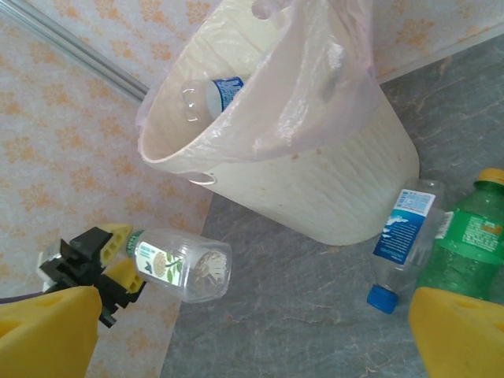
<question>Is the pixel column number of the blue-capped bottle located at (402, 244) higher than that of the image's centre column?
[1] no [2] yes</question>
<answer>[2] yes</answer>
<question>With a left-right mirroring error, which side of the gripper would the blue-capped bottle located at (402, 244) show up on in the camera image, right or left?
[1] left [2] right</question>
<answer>[1] left</answer>
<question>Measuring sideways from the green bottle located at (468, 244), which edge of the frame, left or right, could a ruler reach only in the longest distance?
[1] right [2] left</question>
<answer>[2] left</answer>
